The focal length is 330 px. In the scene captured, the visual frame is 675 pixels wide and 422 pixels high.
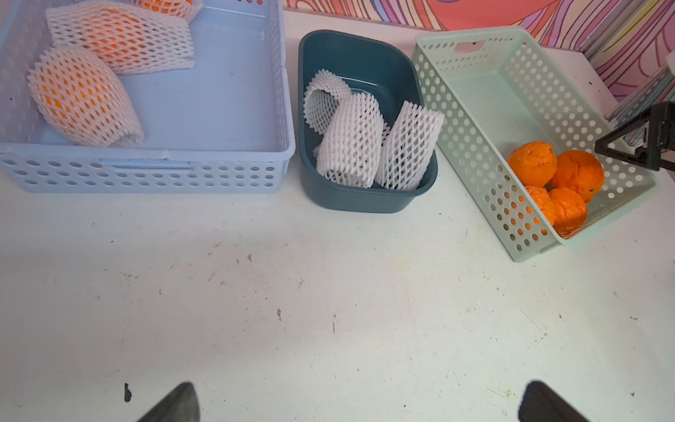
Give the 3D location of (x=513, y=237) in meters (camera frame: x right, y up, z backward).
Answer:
(0.228, -0.032, -0.415)

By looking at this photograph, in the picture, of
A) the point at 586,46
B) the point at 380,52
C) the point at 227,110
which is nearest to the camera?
the point at 227,110

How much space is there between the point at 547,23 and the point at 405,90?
502 millimetres

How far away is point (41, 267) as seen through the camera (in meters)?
0.311

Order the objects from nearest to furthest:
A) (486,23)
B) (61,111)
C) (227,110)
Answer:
(61,111)
(227,110)
(486,23)

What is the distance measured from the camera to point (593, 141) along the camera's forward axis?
19.99 inches

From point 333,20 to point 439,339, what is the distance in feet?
1.669

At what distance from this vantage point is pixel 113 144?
1.158ft

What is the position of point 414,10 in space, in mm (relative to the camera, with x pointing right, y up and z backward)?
(153, 368, -649)

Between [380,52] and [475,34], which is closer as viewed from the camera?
[380,52]

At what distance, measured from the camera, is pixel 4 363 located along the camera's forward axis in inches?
10.80

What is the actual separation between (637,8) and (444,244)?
742 mm

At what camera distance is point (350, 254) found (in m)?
0.380

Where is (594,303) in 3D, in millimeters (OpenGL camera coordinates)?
(347, -117, -425)

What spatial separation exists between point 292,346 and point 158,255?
0.154 meters

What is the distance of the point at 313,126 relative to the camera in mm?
415

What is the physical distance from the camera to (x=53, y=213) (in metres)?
0.335

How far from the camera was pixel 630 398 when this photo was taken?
37.2cm

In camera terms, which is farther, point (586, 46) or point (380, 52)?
point (586, 46)

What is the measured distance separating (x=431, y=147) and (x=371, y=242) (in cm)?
12.4

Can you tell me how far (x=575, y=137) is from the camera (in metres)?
0.531

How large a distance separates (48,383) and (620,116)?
896 millimetres

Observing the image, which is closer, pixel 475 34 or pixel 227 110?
pixel 227 110
